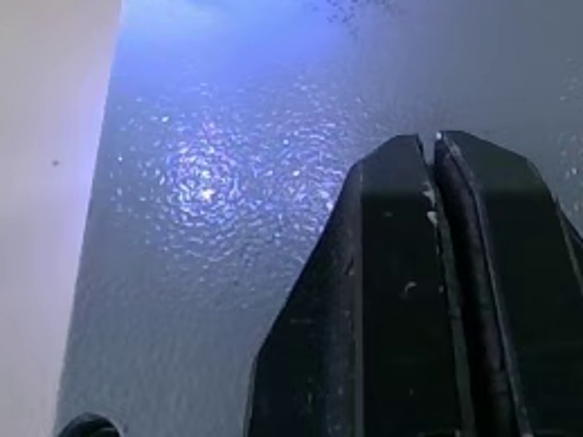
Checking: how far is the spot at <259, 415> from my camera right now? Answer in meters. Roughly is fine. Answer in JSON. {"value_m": 0.07}
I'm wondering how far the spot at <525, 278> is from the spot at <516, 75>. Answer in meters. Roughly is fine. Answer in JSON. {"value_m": 0.04}
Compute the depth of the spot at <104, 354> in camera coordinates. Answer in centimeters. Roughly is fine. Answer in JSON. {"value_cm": 10}
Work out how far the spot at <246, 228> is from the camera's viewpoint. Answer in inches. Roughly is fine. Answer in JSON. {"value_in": 4}
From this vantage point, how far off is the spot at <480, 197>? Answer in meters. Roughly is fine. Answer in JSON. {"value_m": 0.09}
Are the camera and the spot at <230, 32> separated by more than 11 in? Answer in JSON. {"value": false}
